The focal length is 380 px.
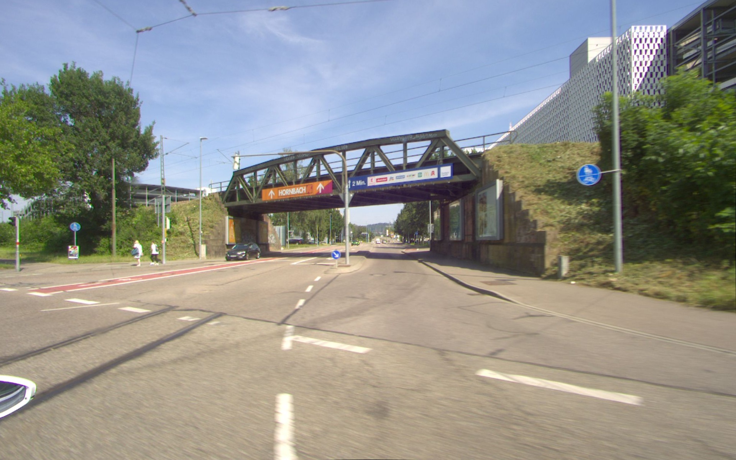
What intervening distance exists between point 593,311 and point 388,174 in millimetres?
20529

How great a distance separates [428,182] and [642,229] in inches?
574

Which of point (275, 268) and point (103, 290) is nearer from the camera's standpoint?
point (103, 290)

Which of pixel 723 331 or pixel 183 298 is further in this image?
pixel 183 298

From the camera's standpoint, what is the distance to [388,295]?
10605 mm

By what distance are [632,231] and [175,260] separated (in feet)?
96.8

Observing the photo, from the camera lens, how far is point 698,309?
307 inches

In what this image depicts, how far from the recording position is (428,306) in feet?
29.0

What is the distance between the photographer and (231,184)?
39.9 meters

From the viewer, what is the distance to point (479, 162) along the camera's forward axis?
23.9m

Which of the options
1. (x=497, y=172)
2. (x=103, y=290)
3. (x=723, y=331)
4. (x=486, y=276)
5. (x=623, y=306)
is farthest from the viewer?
(x=497, y=172)

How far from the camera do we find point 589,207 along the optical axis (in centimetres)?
1452

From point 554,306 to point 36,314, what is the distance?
37.4ft

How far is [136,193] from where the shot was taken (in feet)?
126

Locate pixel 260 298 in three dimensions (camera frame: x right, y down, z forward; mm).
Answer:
(-2859, 1575, 9975)

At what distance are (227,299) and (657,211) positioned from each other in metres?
13.7

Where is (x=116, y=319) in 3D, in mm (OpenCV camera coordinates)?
(-4938, 1561, 7384)

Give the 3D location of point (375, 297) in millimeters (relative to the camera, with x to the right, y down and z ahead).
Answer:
(175, 1576, 10224)

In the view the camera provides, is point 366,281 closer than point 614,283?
No

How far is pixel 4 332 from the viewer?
6.38 metres

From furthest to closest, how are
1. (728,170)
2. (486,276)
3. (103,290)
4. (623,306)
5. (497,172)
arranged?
1. (497,172)
2. (486,276)
3. (103,290)
4. (728,170)
5. (623,306)

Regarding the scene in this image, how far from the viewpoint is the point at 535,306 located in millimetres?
8850

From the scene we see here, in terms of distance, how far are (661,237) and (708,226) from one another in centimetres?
165
